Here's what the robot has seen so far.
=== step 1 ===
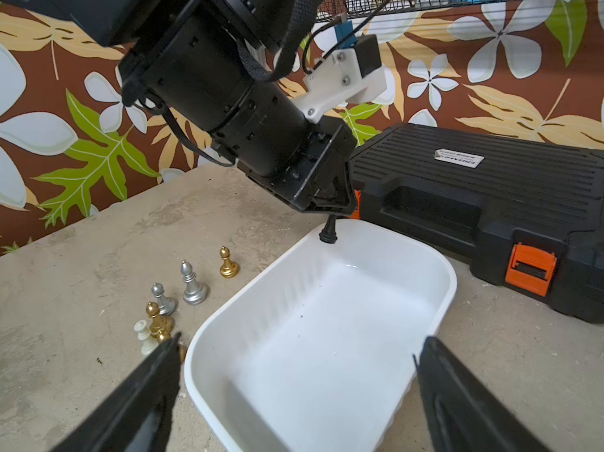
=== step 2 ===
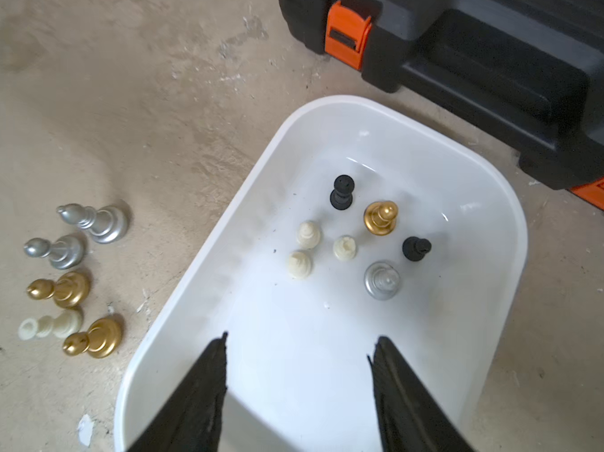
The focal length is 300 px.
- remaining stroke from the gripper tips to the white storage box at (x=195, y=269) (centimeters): 7.4
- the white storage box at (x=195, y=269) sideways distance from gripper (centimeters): left: 6.1
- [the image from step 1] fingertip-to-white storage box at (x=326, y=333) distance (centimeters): 24.9
